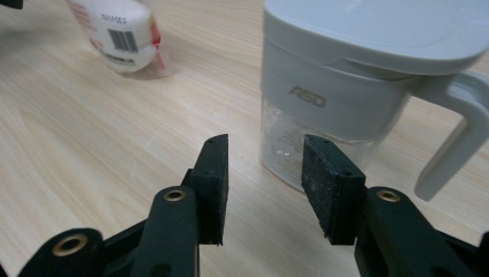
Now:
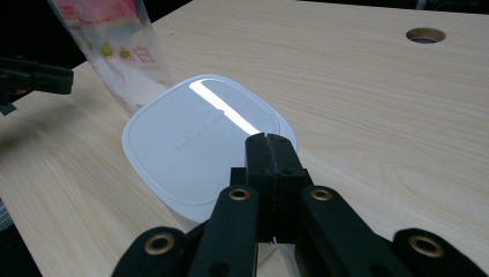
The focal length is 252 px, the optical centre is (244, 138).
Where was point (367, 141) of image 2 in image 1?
hidden
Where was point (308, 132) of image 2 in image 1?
hidden
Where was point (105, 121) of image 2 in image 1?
[61, 50]
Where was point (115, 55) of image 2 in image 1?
out of view
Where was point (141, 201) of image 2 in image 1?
[100, 131]
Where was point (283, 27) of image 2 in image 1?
out of view
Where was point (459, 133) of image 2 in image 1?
hidden
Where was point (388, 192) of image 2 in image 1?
hidden
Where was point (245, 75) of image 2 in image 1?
[228, 20]
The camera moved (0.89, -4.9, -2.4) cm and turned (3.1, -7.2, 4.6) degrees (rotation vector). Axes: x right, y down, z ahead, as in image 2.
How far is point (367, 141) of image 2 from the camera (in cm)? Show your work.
Match in image 1: hidden, so can't triangulate
Depth by eye ~ 25.7 cm
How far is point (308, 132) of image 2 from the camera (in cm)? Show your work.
Match in image 1: hidden, so can't triangulate
Depth by eye ~ 27.9 cm
